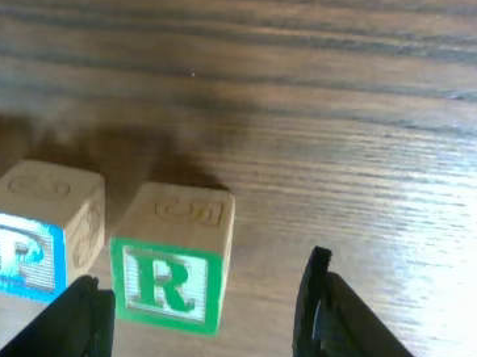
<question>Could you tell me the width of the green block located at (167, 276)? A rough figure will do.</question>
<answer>30 mm</answer>
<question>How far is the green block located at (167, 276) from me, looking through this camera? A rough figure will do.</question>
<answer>112 mm</answer>
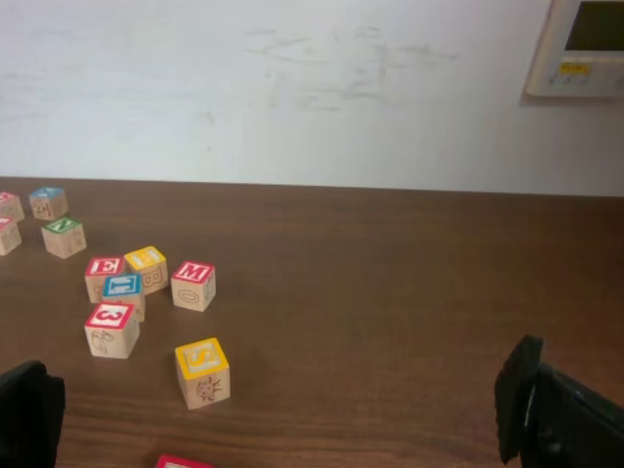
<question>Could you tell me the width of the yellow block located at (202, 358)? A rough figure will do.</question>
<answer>30 mm</answer>
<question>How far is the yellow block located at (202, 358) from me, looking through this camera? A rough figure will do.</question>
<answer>287 mm</answer>
